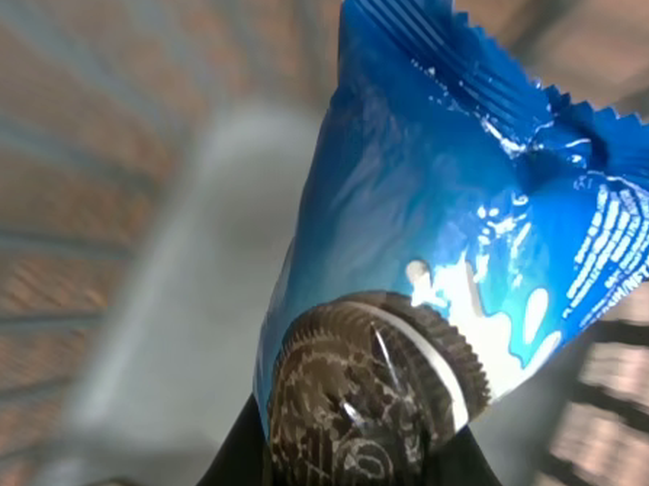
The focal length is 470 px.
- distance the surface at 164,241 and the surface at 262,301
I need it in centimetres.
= 6.1
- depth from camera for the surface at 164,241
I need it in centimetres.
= 25.0
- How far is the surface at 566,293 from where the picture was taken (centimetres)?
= 7.1
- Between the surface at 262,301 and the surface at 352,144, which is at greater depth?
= surface at 262,301
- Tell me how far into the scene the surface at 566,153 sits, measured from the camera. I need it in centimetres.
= 7.0
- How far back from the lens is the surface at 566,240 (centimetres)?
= 6.9
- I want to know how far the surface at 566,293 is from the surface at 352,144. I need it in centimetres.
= 4.2
